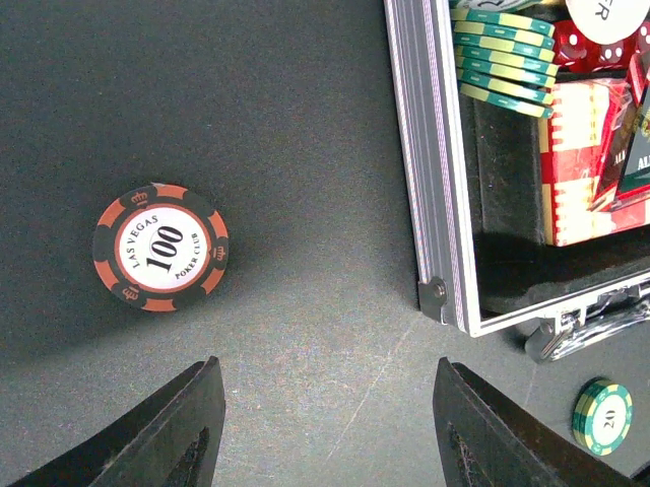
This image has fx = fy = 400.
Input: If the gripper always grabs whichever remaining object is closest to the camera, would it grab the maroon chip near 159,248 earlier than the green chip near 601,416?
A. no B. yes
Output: B
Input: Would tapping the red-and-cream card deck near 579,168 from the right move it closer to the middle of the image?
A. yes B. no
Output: A
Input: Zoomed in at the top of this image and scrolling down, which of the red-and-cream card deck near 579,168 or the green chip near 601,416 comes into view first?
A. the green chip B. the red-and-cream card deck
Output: B
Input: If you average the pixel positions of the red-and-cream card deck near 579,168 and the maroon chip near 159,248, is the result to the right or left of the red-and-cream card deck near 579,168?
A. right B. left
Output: B
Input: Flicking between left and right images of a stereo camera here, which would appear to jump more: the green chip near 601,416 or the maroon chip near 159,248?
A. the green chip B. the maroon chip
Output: B
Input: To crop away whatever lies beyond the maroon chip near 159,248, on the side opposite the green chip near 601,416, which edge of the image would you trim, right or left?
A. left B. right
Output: A
